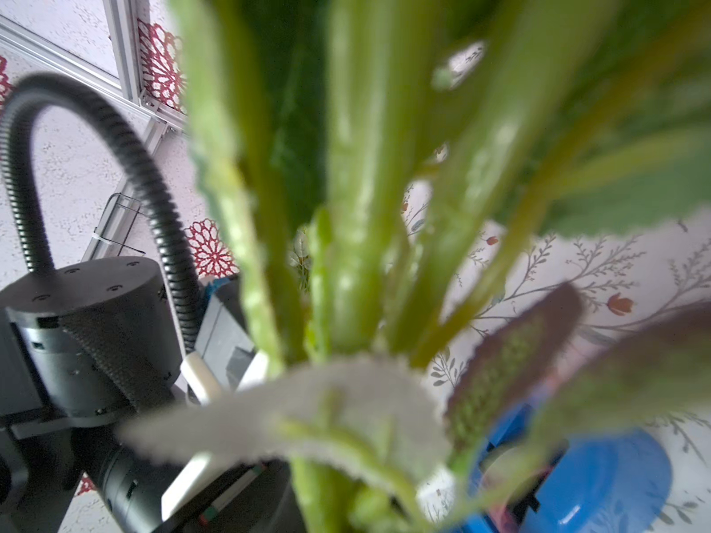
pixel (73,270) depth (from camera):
5.2 inches
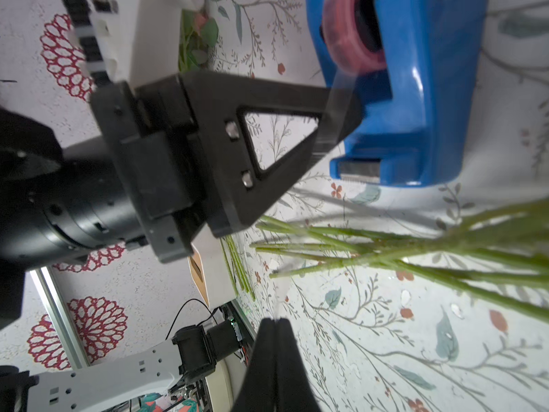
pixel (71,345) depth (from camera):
24.3 inches
